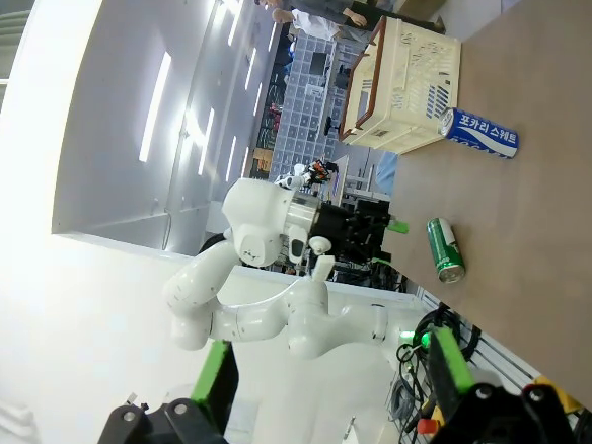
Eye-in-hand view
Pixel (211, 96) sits 4.49 m from the camera.
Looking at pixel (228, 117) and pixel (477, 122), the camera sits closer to pixel (477, 122).
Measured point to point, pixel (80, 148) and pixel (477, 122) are 2.25 m apart.
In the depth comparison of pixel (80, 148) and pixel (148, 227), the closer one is pixel (80, 148).
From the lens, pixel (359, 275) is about 3.59 m away.
